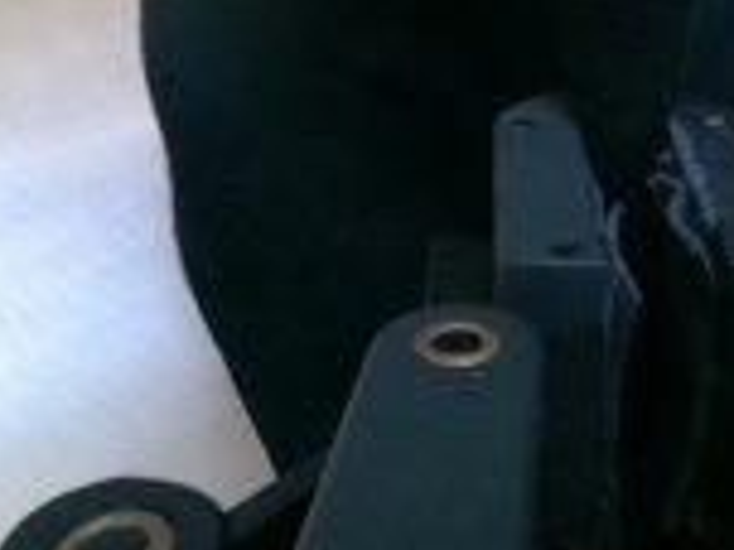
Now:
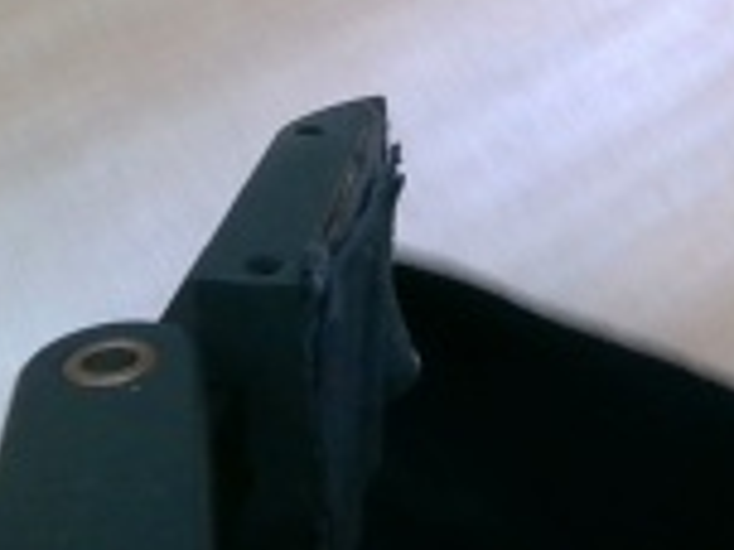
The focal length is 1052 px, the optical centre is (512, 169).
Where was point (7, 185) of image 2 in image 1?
[120, 22]
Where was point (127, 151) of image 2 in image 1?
hidden
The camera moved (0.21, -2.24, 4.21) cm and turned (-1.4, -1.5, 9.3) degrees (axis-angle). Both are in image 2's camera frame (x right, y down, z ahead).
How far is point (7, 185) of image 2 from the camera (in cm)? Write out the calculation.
Same point in image 1: (120, 22)
Lens distortion: small
Without the rotation = (120, 22) rotated by (1.4, 1.5, -9.3) degrees = (129, 60)
Shift in y = 60 - 185 = -125 px
Pixels from centre = 60 - 169 = -109 px
Depth = (focal length * move down - pixels from centre * move ahead) / shift = (1052 * (-2.24) - (-109) * 4.21) / (-125) = (-2356.48 - (-458.89)) / (-125) = -1897.59 / (-125) = 15.2 cm
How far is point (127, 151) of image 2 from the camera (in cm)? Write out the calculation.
Same point in image 1: hidden, so can't triangulate
Depth by eye: about 15.3 cm
